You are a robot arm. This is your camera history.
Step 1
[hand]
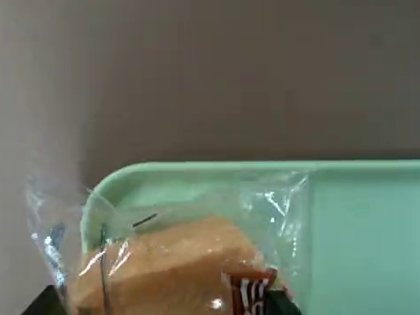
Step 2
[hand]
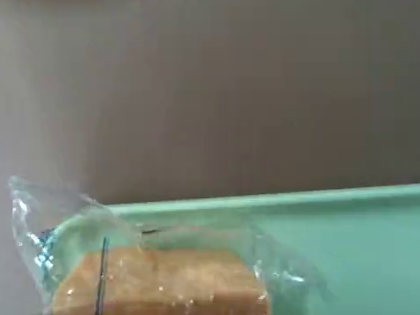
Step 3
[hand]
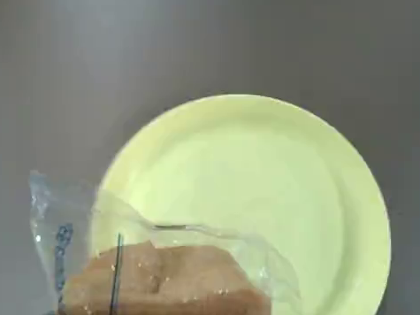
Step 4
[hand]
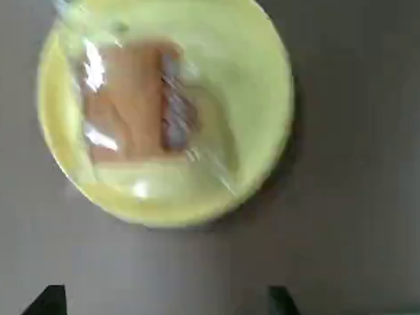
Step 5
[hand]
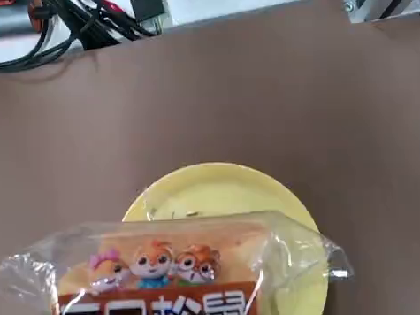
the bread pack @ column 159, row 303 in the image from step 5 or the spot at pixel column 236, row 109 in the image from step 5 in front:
The bread pack @ column 159, row 303 in the image from step 5.
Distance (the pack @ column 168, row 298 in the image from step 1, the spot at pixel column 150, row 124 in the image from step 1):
7.8 cm.
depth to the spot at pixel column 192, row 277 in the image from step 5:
9.5 cm.
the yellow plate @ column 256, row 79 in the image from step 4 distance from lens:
26.1 cm.
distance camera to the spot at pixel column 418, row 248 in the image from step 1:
17.3 cm.
